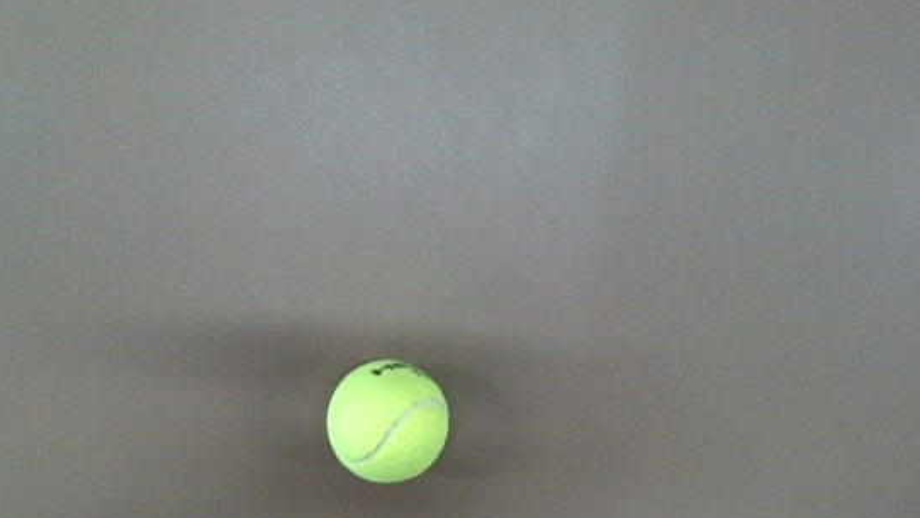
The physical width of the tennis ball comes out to 6 cm.
